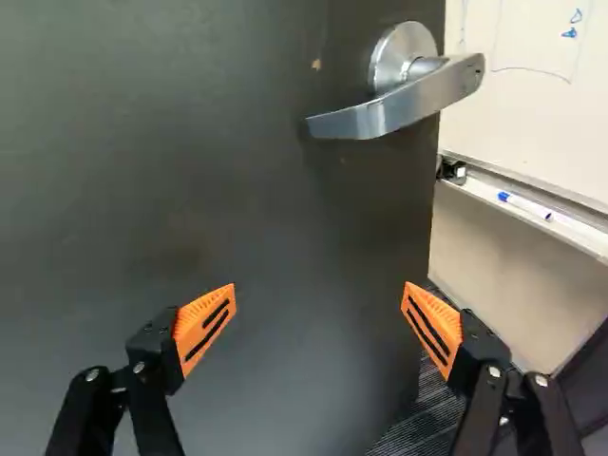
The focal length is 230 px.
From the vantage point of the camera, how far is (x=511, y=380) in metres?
0.101

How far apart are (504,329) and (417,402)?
0.443 metres

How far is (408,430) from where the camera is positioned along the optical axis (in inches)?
29.58

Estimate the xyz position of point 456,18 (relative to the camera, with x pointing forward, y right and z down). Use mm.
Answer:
(544, 360, -546)

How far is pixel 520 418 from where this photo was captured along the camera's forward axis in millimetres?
98

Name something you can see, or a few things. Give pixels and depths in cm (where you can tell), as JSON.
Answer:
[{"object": "dark door", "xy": [172, 190]}, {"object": "ledge", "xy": [570, 229], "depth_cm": 44.1}]

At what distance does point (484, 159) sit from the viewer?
0.622 m

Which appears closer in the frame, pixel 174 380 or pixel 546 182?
pixel 174 380

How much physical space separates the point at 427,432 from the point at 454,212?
2.655ft

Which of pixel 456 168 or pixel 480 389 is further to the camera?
pixel 456 168

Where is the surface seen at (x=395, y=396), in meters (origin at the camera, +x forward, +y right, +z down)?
(0.835, 0.314, 0.588)

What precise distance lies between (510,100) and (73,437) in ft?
2.596

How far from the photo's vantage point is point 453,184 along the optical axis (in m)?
0.661

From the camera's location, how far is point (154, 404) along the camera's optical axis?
90mm

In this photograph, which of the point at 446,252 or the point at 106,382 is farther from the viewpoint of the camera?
the point at 446,252

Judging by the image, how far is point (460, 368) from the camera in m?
0.112

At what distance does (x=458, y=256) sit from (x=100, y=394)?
3.779ft

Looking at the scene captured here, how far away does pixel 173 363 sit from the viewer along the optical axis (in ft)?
0.379
